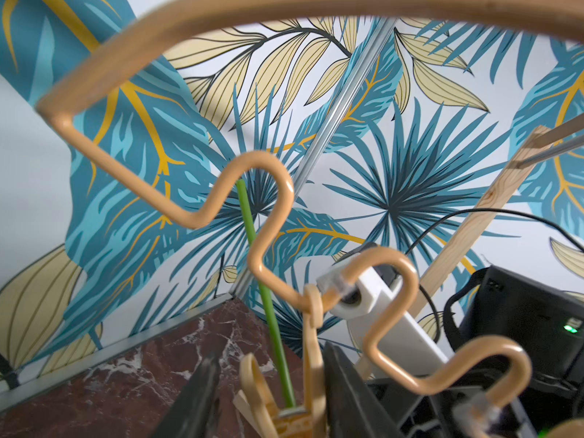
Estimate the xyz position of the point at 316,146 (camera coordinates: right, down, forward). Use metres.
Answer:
(0.069, -0.198, 0.720)

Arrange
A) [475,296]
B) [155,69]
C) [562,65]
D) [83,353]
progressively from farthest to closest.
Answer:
1. [562,65]
2. [83,353]
3. [155,69]
4. [475,296]

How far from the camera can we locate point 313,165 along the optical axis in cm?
73.8

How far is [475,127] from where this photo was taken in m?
0.606

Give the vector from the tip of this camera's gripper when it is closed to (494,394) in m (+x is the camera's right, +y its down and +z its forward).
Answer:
(0.104, 0.028, 0.030)

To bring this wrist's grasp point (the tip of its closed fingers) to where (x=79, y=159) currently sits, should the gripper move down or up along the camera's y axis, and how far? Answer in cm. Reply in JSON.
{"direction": "up", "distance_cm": 11.0}

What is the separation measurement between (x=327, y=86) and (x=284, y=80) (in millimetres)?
195

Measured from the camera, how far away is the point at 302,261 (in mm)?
750

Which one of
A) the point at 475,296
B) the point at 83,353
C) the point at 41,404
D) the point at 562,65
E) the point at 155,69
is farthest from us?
the point at 562,65

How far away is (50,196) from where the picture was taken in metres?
0.237

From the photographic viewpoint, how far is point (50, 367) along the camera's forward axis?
341 millimetres

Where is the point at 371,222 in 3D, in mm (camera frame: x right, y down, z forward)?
(211, 9, 683)

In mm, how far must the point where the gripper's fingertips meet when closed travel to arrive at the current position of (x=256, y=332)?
634

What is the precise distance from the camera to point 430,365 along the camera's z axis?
155 millimetres

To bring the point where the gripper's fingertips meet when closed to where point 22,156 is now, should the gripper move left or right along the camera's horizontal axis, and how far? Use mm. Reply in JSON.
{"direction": "left", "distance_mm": 238}

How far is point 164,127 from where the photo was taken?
1.019 ft

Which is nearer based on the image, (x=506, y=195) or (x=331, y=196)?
(x=506, y=195)

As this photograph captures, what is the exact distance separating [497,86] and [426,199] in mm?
273

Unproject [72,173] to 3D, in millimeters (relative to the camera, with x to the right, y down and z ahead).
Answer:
(-235, -46, 245)

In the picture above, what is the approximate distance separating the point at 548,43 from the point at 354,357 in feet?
2.644

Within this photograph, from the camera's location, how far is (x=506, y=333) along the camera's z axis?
0.585 ft

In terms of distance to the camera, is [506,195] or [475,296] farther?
[506,195]

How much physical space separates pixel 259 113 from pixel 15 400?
0.530 metres

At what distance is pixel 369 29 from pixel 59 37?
675mm

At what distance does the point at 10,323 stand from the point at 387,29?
91.6 cm

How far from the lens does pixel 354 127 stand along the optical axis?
0.704 m

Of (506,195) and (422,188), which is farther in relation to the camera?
(422,188)
